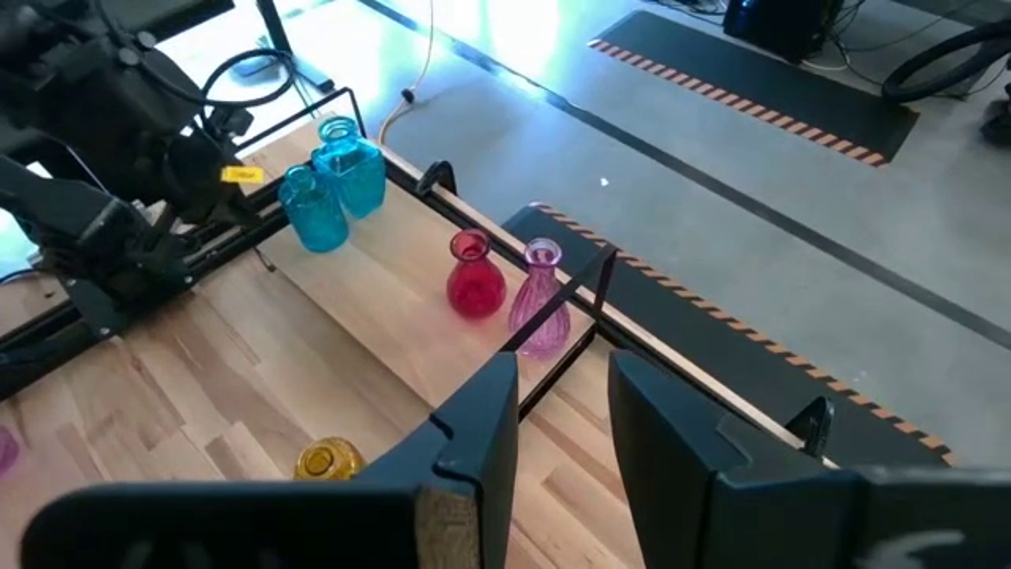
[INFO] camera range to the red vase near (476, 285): 0.564 meters.
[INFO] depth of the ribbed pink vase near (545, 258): 0.471 meters.
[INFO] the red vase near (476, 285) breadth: 0.056 meters.
